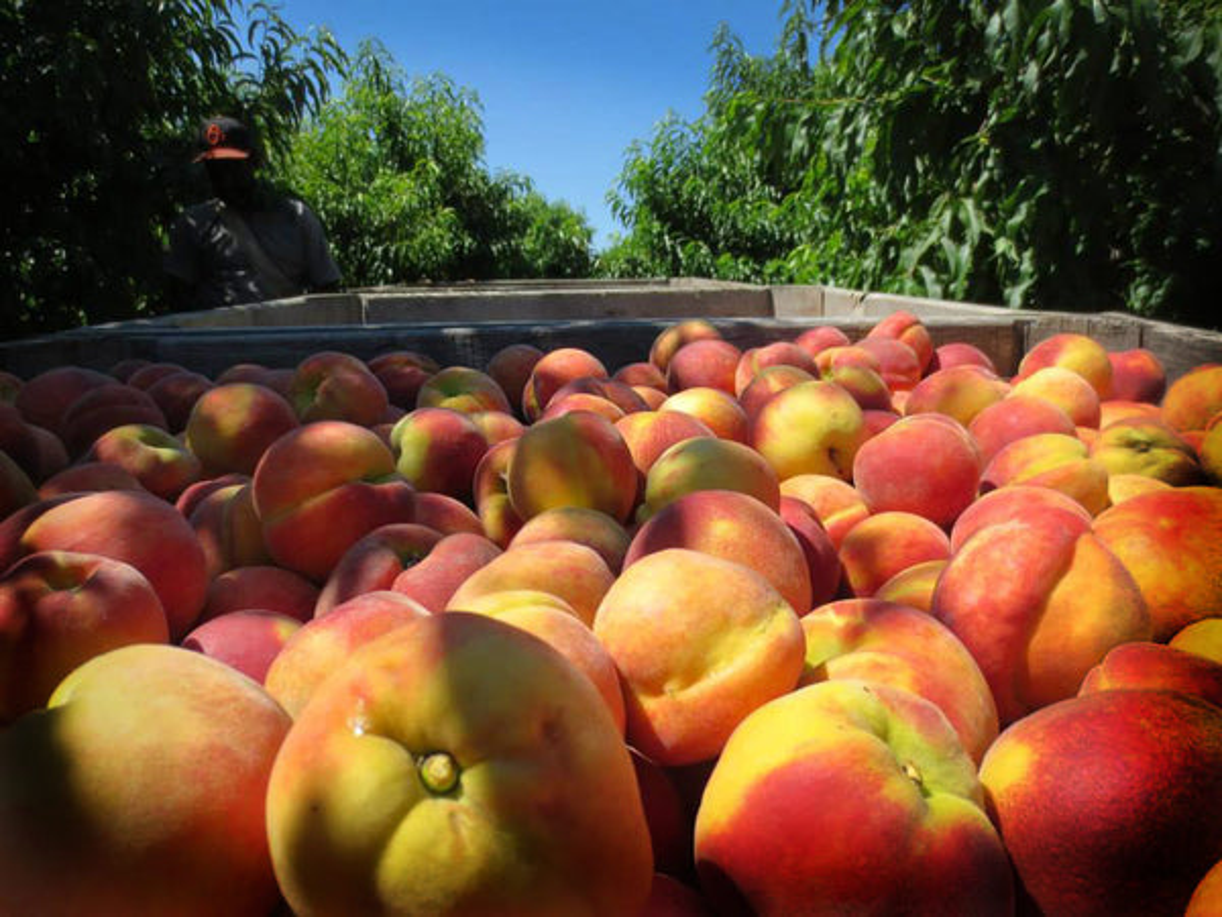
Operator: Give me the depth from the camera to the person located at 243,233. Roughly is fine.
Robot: 3.7 m
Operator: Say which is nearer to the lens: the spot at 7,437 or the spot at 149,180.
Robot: the spot at 7,437
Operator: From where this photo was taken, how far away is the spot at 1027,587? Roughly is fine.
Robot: 1.5 m
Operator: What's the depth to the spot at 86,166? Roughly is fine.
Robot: 4.4 m
